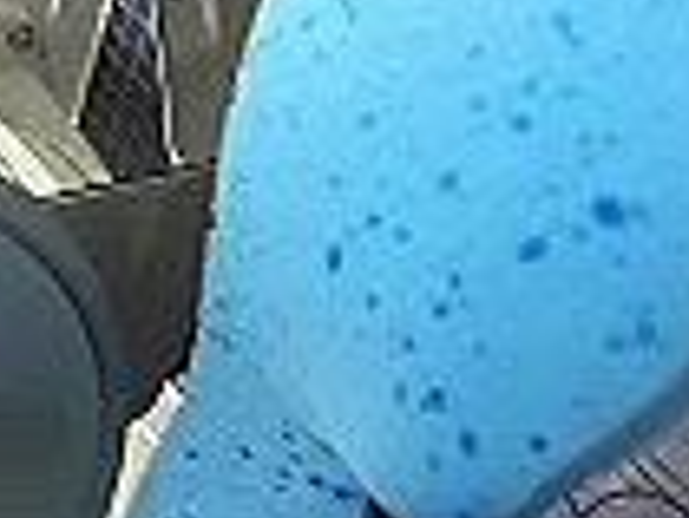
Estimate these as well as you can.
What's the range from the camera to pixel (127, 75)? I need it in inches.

40.0

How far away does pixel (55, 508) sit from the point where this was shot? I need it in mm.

143

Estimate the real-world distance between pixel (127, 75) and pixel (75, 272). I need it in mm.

991

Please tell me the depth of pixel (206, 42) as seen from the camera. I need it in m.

0.594

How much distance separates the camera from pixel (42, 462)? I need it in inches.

5.5

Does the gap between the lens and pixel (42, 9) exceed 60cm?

yep

